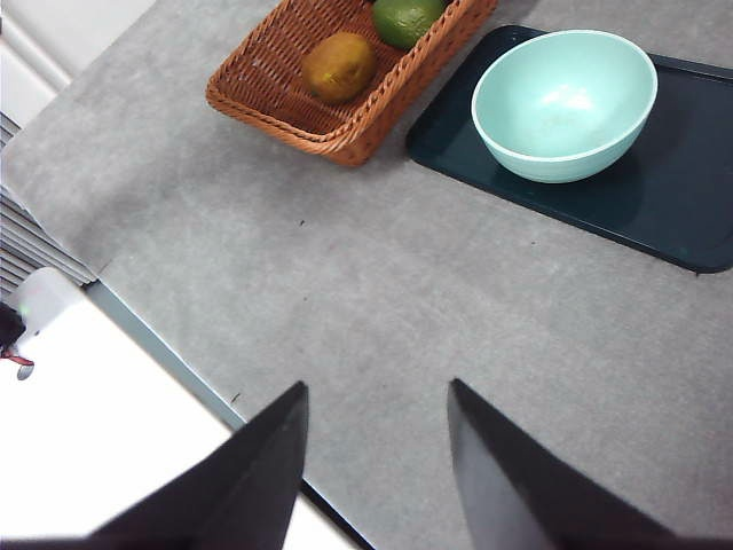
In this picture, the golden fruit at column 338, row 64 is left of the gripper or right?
left
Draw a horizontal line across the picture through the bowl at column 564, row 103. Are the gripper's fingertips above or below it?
below
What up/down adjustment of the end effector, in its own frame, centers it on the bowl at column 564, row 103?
up by 49 millimeters
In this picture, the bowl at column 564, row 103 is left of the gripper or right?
right
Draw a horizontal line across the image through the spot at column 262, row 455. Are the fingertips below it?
no
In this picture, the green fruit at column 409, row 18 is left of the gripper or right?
right
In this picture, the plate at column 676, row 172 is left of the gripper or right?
right
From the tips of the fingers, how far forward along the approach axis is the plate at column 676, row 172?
257 millimeters
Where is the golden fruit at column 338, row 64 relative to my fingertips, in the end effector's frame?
left by 33 millimeters, up by 79 millimeters, forward by 391 millimeters
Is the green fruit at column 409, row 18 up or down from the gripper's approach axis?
up
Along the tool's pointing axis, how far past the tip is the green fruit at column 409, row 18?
401 millimeters
